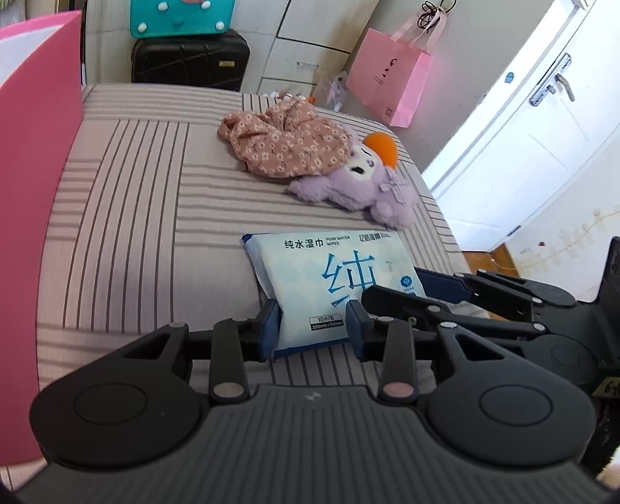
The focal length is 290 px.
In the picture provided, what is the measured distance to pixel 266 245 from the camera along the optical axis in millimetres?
180

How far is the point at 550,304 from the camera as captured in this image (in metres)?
0.139

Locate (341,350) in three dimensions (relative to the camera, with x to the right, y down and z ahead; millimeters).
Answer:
(19, 72, 177)

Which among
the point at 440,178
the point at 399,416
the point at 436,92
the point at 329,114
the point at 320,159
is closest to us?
the point at 399,416

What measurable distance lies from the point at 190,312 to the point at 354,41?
121.1 centimetres

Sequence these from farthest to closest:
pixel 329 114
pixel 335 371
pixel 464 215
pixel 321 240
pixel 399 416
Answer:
pixel 464 215 → pixel 329 114 → pixel 321 240 → pixel 335 371 → pixel 399 416

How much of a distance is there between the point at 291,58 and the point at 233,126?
96.8 centimetres

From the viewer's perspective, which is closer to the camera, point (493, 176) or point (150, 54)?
point (150, 54)

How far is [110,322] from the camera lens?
0.426 feet

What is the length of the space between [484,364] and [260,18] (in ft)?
3.603

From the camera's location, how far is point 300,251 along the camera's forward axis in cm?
18.5

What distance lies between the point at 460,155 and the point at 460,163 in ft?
0.107

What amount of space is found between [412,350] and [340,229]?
0.161 meters

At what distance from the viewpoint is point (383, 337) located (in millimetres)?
107

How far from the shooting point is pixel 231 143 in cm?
22.2

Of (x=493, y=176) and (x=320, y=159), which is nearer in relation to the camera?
(x=320, y=159)

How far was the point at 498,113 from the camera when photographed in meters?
0.620

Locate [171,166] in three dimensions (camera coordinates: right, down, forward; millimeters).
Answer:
(-112, -59, 206)

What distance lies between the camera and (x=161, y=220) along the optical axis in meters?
0.179

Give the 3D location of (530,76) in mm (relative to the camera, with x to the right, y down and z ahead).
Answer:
(578, -432, 505)

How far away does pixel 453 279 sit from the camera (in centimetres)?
18.3

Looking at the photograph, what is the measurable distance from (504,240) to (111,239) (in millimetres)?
1766

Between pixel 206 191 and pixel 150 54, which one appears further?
pixel 150 54
